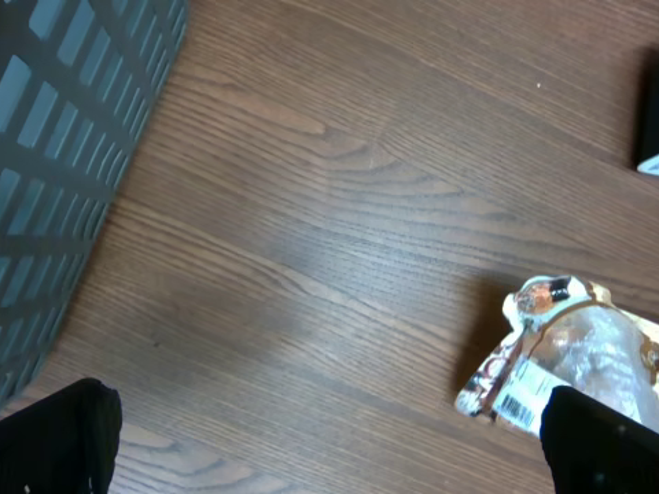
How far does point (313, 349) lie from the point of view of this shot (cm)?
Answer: 36.9cm.
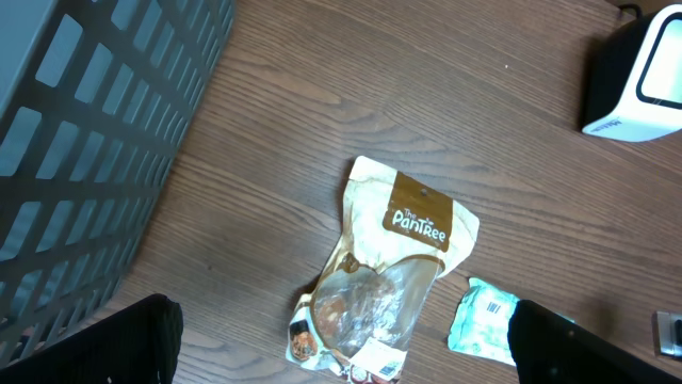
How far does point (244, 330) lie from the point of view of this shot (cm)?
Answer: 35.6cm.
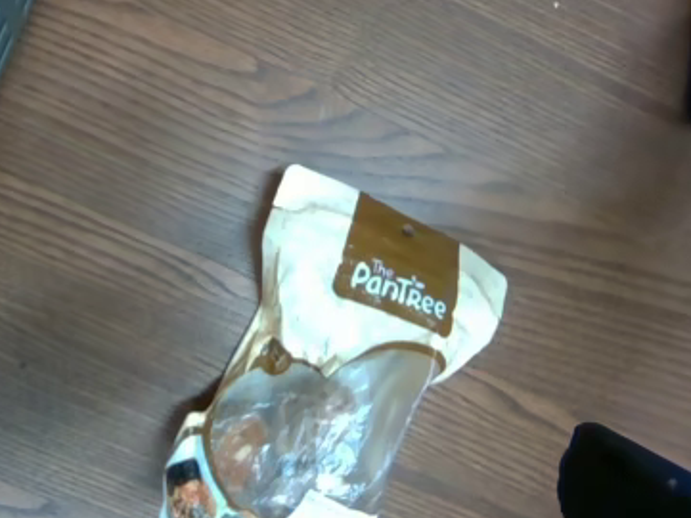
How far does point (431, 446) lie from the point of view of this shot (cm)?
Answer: 40.0cm.
